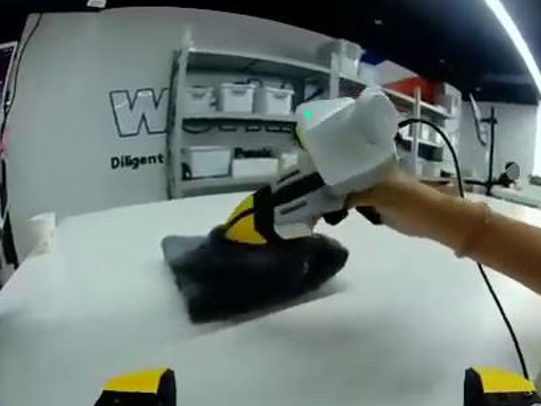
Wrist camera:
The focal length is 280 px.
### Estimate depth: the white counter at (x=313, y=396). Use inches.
Roughly 7.1 in from the viewpoint.

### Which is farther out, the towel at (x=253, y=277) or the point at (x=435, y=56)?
The point at (x=435, y=56) is further.

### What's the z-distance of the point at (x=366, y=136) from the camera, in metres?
Its depth is about 0.195 m.

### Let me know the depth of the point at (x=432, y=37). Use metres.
About 2.996 m from the camera.

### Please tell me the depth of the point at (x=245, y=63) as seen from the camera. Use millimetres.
2457 mm or so.

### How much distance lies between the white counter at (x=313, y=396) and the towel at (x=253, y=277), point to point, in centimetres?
Straight line: 15.3 cm.

